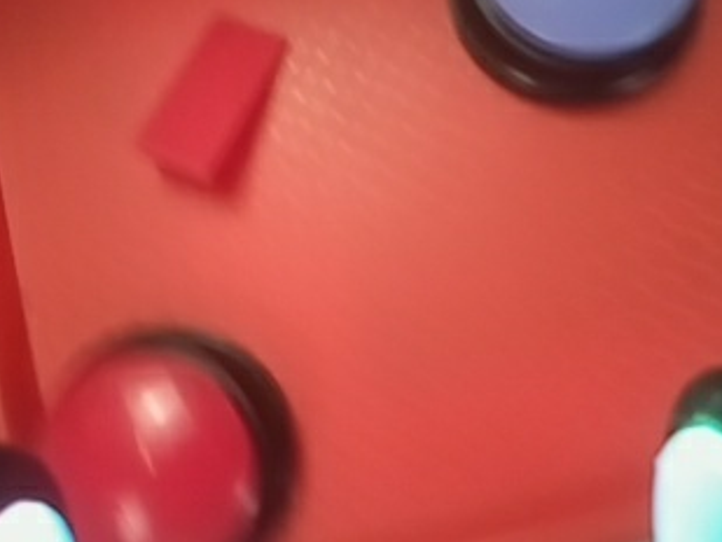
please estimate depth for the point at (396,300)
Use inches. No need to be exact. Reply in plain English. That's 10 in.
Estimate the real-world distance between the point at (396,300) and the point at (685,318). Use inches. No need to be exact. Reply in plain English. Close to 4 in.
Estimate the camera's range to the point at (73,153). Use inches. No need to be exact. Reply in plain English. 11 in.
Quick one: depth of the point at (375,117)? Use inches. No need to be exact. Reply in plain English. Roughly 10 in.
